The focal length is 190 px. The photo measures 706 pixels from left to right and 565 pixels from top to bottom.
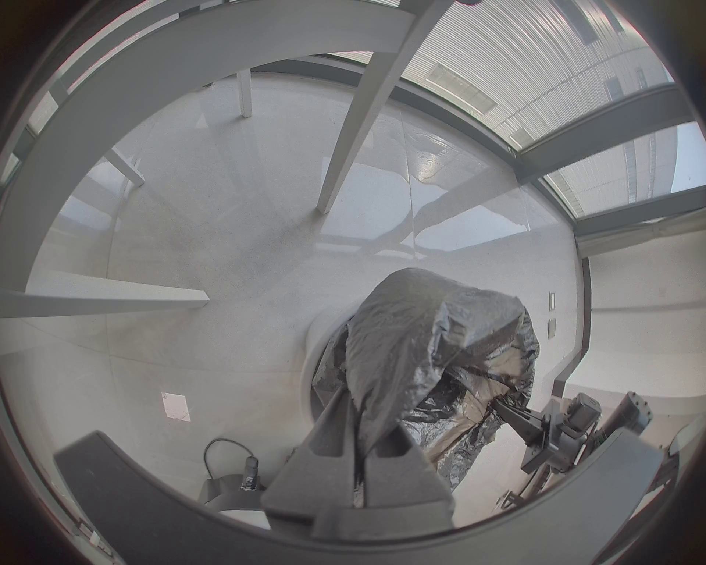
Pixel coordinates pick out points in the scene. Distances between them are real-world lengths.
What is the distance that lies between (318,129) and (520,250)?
0.937 meters

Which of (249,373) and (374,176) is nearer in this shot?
(249,373)

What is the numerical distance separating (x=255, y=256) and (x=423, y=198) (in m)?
0.476

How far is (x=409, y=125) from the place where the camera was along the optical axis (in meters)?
0.537

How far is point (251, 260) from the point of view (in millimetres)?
365

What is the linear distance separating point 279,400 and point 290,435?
3.98 inches

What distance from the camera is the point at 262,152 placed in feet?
1.252

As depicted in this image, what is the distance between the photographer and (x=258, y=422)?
1.111ft

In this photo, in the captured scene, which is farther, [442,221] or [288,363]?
[442,221]

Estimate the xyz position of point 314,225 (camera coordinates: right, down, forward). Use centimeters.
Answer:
(-8.7, -12.5, 41.2)

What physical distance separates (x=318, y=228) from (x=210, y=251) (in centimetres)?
24.0

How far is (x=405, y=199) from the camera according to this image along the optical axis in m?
0.499

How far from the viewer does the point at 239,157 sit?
0.363 meters

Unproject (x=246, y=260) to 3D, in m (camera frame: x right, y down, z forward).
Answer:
(-0.219, -0.043, 0.362)

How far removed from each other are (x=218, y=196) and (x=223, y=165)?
85 millimetres

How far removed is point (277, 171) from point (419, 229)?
0.394 m

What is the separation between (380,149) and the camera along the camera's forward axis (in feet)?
1.600

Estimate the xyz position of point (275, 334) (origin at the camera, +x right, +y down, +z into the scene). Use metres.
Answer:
(-0.160, 0.109, 0.371)

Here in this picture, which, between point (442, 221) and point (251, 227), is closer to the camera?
point (251, 227)

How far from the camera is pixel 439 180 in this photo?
54.9 cm

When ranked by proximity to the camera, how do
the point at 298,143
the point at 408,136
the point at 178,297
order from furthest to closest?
1. the point at 408,136
2. the point at 298,143
3. the point at 178,297

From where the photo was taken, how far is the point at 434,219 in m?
0.525

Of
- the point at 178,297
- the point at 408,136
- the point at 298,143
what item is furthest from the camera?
the point at 408,136
